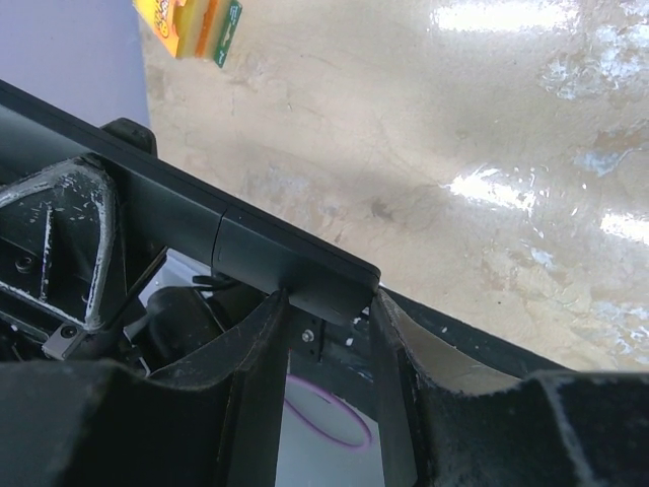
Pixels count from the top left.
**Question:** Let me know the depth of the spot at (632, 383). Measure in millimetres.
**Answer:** 33mm

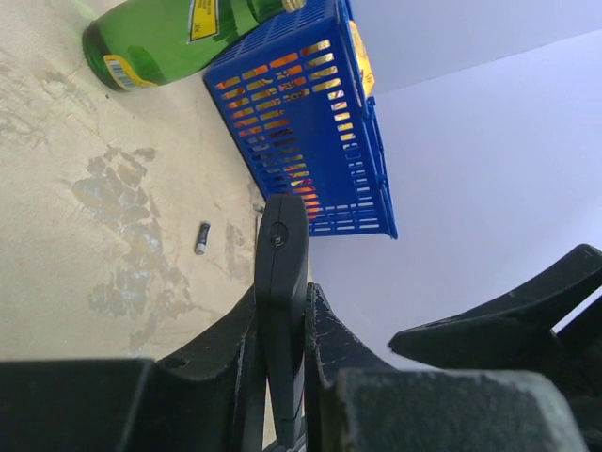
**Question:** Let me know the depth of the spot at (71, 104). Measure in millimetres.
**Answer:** 282mm

